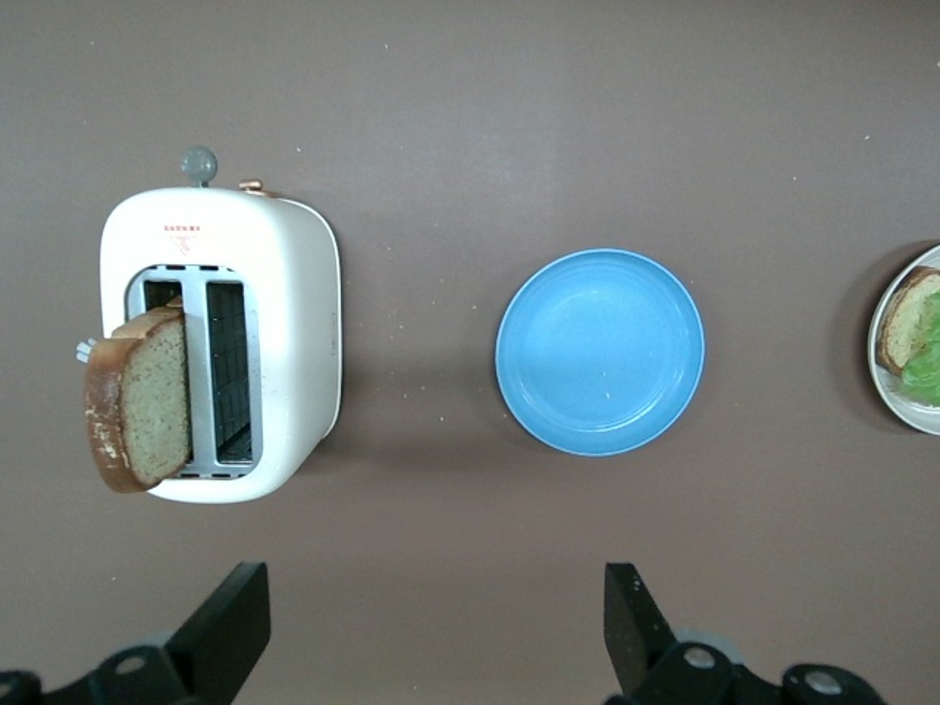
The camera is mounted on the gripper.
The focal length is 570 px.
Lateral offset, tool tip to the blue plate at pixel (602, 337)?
Right by 13.3 centimetres.
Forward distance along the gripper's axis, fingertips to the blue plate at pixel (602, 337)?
Around 39.2 centimetres.
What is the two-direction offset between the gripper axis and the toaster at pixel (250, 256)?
Left by 13.9 centimetres, then up by 11.1 centimetres.
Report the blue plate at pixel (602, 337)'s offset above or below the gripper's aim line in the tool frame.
Up by 4.9 centimetres.
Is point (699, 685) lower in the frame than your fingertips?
Yes.
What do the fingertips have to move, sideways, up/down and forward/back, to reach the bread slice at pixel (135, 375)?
Left by 18.9 centimetres, then up by 3.8 centimetres, then forward by 17.2 centimetres.
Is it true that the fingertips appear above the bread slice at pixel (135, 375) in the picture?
No.
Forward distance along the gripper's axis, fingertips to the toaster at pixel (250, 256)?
Around 22.3 centimetres.
